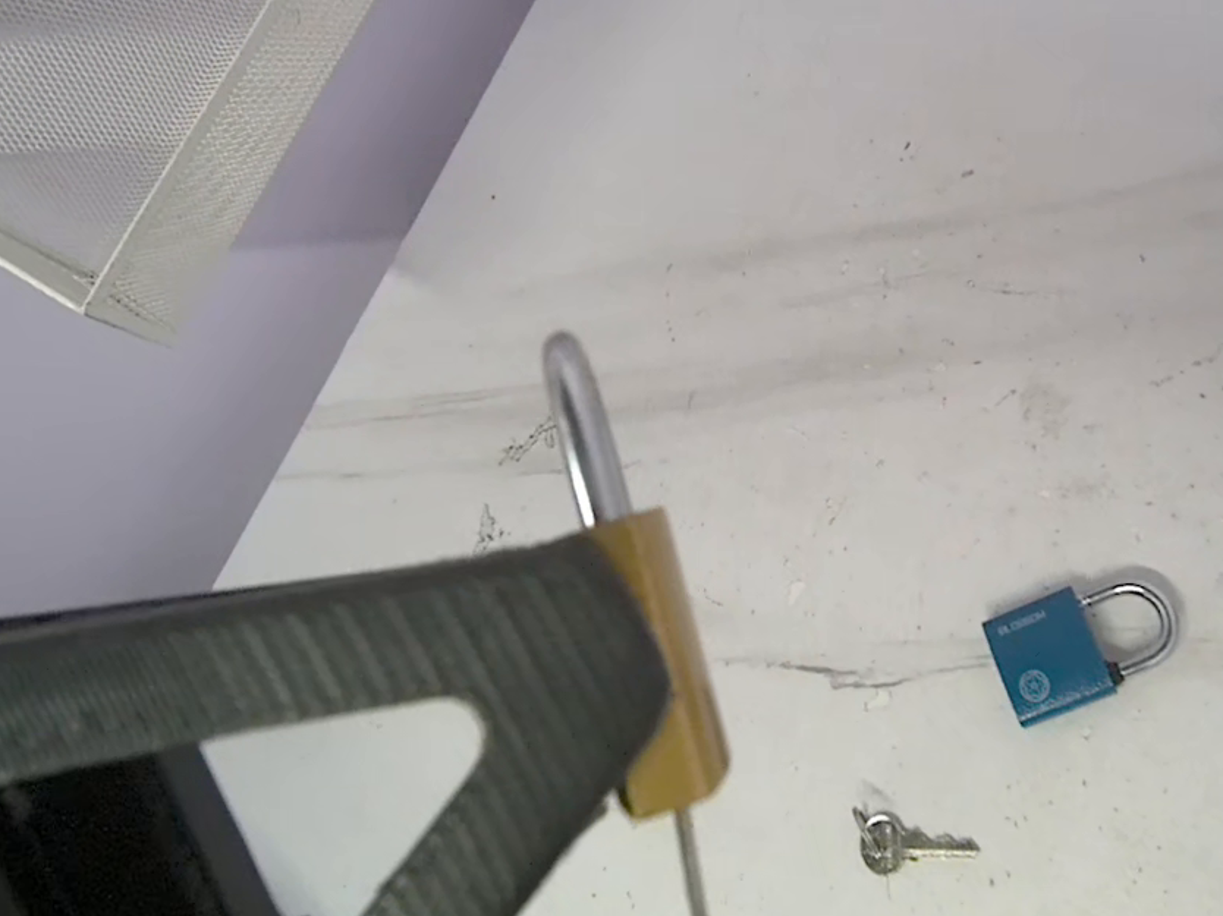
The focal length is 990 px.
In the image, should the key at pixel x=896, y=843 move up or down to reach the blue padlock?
up

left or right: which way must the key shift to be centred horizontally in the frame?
left

